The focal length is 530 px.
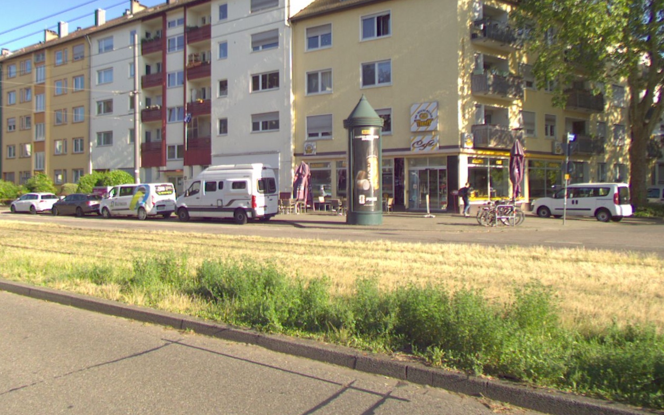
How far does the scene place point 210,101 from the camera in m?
40.3

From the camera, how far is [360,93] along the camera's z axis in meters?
32.5

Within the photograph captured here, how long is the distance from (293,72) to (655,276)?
2903cm

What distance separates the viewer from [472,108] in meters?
30.5

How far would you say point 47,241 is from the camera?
1469 centimetres

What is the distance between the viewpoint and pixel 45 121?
48918 mm

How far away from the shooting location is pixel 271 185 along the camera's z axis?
25.7 m

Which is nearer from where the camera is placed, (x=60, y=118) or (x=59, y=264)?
(x=59, y=264)

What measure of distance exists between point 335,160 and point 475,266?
24216 mm

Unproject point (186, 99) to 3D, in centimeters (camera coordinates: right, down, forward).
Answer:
(-1119, -811, 3956)

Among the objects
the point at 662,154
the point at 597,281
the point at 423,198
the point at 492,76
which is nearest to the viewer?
the point at 597,281

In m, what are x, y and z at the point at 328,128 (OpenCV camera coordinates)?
(-0.24, -4.87, 33.82)

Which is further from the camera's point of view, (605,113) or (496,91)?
(605,113)

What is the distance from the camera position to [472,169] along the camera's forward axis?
1350 inches

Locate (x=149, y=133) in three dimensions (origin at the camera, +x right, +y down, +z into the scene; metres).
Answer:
(-15.47, -6.03, 43.12)

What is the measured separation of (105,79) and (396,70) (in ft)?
91.4

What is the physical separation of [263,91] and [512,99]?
1687 centimetres

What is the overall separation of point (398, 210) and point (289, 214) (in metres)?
6.34

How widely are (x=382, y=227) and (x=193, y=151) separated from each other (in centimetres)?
2173

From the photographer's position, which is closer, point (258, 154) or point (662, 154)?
point (258, 154)

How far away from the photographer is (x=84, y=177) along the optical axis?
1820 inches

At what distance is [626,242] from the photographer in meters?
16.1

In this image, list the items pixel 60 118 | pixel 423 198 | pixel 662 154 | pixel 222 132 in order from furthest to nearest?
1. pixel 60 118
2. pixel 662 154
3. pixel 222 132
4. pixel 423 198
